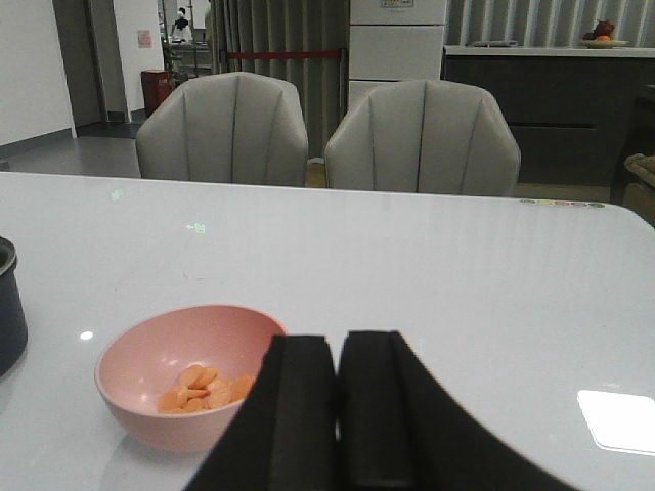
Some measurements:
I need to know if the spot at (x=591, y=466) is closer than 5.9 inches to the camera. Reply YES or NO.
NO
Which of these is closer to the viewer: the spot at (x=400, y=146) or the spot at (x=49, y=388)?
The spot at (x=49, y=388)
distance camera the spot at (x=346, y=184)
Around 50.3 inches
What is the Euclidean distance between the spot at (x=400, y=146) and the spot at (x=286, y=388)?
Around 50.1 inches
